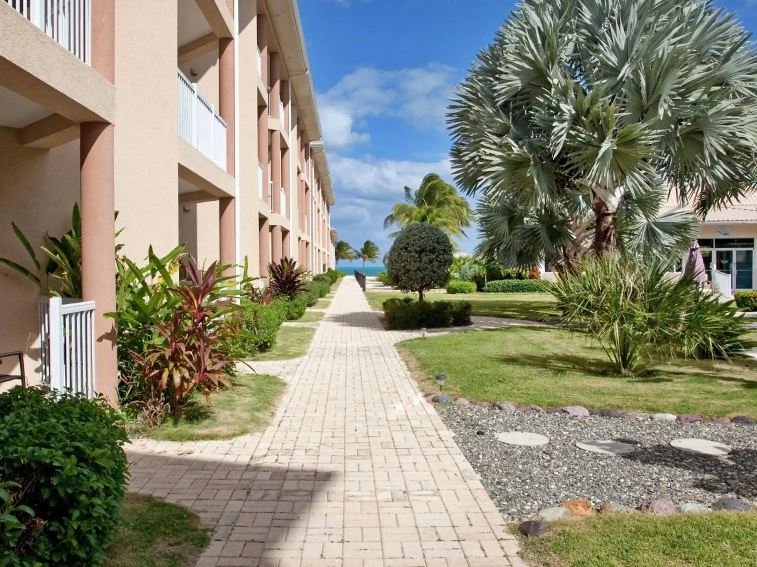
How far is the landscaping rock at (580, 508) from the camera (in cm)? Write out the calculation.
Edge pixels: (561, 506), (593, 504)
Actual size ≈ 21.0 cm
Size in the image = sqrt((593 - 561)^2 + (506 - 504)^2) = 32 px
Focal length ≈ 630 px
Depth = focal length * actual size / size in the image = 630 * 21.0 / 32 = 413.4 cm
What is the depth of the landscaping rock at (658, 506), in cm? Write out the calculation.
Edge pixels: (640, 506), (676, 508)
Actual size ≈ 23.5 cm
Size in the image = sqrt((676 - 640)^2 + (508 - 506)^2) = 36 px
Depth = focal length * actual size / size in the image = 630 * 23.5 / 36 = 411.2 cm
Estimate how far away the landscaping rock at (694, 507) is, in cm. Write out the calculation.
Edge pixels: (677, 507), (710, 507)
Actual size ≈ 21.8 cm
Size in the image = 710 - 677 = 33 px
Depth = focal length * actual size / size in the image = 630 * 21.8 / 33 = 416.2 cm
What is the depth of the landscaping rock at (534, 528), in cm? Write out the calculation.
Edge pixels: (518, 528), (547, 528)
Actual size ≈ 17.6 cm
Size in the image = 547 - 518 = 29 px
Depth = focal length * actual size / size in the image = 630 * 17.6 / 29 = 382.3 cm
